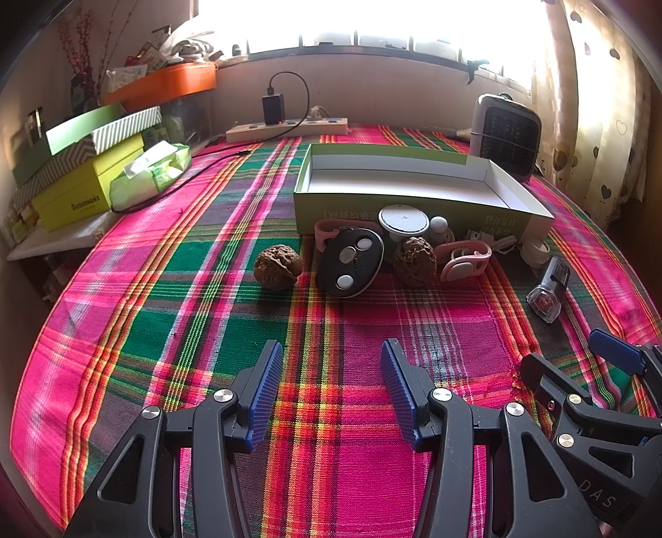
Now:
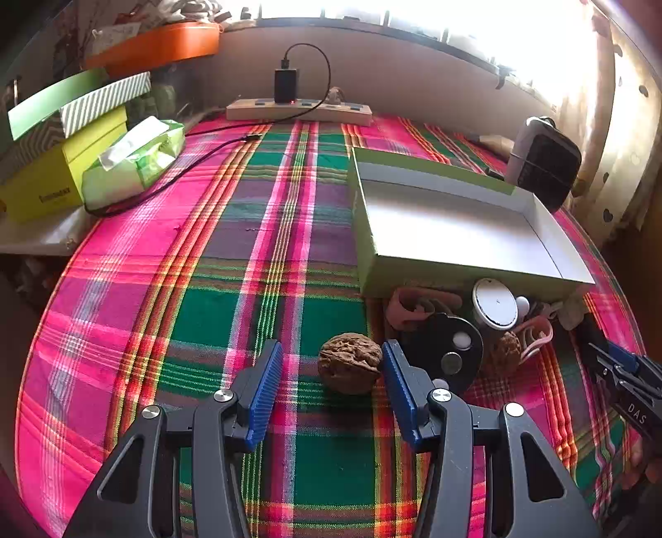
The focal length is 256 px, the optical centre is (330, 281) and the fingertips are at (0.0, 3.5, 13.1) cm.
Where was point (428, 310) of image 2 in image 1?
[341, 230]
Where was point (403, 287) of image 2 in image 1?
[324, 219]
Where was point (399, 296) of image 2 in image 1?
[319, 224]
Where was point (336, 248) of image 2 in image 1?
[288, 210]
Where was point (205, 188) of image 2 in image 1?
[203, 188]
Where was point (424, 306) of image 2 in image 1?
[342, 231]
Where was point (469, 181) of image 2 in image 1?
[422, 157]
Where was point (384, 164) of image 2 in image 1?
[339, 154]
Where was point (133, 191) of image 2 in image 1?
[150, 194]
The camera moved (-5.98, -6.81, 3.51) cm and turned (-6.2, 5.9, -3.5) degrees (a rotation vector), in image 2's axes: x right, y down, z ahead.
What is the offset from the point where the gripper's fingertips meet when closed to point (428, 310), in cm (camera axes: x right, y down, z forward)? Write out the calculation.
Match in image 1: (341, 230)
Lens distortion: small
Corrected for the turn = (341, 230) rotated by (6.2, -5.9, 3.5) degrees = (319, 200)
Shift in y = 200 - 310 = -110 px
Pixels from centre = 200 - 281 = -81 px
Depth = (focal length * move down - pixels from centre * move ahead) / shift = (256 * (-6.81) - (-81) * 3.51) / (-110) = (-1743.36 - (-284.31)) / (-110) = -1459.05 / (-110) = 13.3 cm
Right of the camera ≈ 5.4 cm
Down from the camera ≈ 1.6 cm
Offset = (right, down, depth) - fingertips = (5.4, 1.6, 13.3) - (0.0, 3.5, 13.1) = (5.4, -1.9, 0.2) cm
Between the fingers? no
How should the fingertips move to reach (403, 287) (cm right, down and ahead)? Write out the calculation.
Match in image 1: (324, 219)
Lens distortion: small
Corrected for the turn = (324, 219) rotated by (6.2, -5.9, 3.5) degrees = (302, 187)
Shift in x = 302 - 403 = -101 px
Pixels from centre = 302 - 330 = -28 px
Depth = (focal length * move right - pixels from centre * move ahead) / shift = (256 * (-5.98) - (-28) * 3.51) / (-101) = (-1530.88 - (-98.28)) / (-101) = -1432.6 / (-101) = 14.2 cm
Right of the camera = (x - centre x) * depth / focal length = (403 - 330) * 14.2 / 256 = 4.0 cm
Down from the camera = (y - centre y) * depth / focal length = (287 - 281) * 14.2 / 256 = 0.3 cm
Offset = (right, down, depth) - fingertips = (4.0, 0.3, 14.2) - (0.0, 3.5, 13.1) = (4.0, -3.2, 1.1) cm
Between the fingers? no
